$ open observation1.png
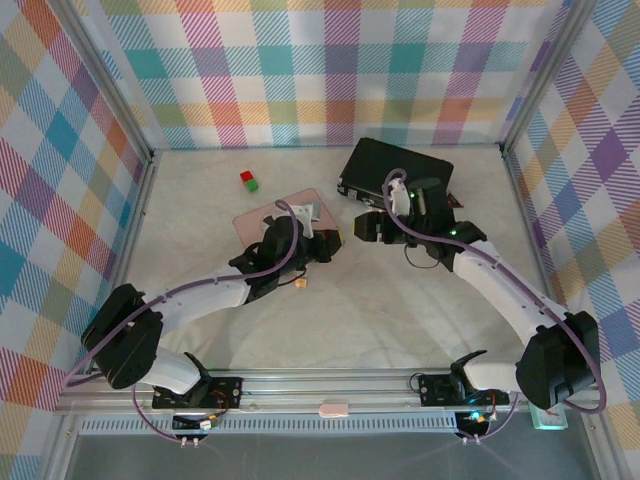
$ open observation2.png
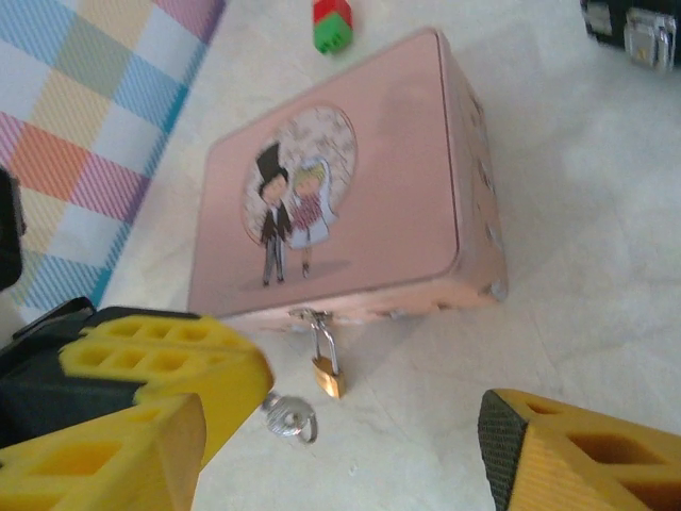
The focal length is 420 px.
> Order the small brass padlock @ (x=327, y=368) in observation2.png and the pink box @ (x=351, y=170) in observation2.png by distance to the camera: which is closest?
pink box
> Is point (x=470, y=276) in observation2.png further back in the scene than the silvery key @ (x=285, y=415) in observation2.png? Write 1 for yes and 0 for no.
1
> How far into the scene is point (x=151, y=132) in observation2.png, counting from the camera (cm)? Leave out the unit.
72.2
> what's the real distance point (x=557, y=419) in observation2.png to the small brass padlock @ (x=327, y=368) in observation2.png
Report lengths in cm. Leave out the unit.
26.6
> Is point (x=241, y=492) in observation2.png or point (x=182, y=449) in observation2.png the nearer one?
point (x=182, y=449) in observation2.png
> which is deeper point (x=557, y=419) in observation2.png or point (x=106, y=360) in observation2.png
point (x=106, y=360) in observation2.png
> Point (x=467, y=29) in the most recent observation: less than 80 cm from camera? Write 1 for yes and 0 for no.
1
